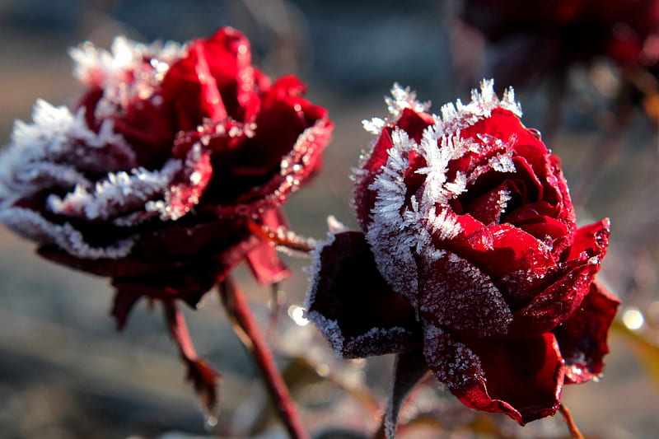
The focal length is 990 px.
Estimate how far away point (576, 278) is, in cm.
17.2
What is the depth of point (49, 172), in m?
0.214
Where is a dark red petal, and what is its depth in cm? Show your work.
Pixel: (499, 374)
Edges: (425, 356), (562, 389)
Apparent span = √((562 − 425)² + (389 − 356)²) = 141 px
Real span ≈ 2.5 cm
Depth = focal length × real span / apparent span = 990 × 2.5 / 141 = 17.6 cm
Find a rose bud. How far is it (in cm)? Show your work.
Pixel: (467, 259)
Edges: (388, 100), (551, 414)
Apparent span = √((551 − 388)² + (414 − 100)²) = 354 px
Real span ≈ 6.4 cm
Depth = focal length × real span / apparent span = 990 × 6.4 / 354 = 17.9 cm
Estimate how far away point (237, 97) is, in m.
0.219
